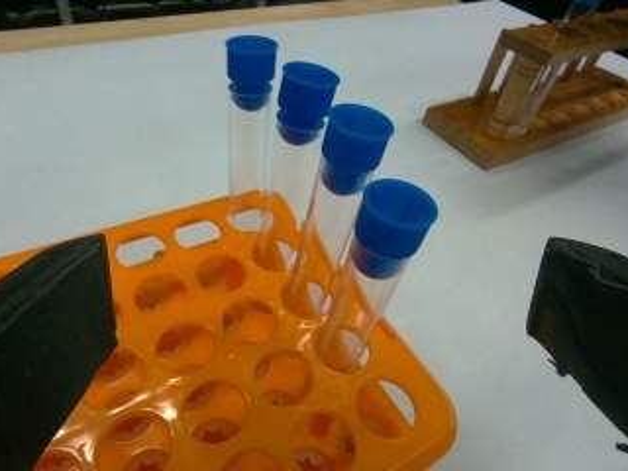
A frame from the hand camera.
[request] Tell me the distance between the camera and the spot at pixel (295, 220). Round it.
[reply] around 0.15 m
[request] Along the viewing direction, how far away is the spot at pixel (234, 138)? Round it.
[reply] around 0.15 m
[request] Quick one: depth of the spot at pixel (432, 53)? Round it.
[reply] around 0.45 m
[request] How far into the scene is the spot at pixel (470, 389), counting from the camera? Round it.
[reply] around 0.19 m
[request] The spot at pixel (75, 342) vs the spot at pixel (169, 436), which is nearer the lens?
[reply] the spot at pixel (75, 342)
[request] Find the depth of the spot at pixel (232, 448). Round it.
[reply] around 0.11 m
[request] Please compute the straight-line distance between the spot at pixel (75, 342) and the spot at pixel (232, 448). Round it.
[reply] around 0.06 m
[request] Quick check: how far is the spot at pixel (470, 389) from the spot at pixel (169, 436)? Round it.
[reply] around 0.14 m
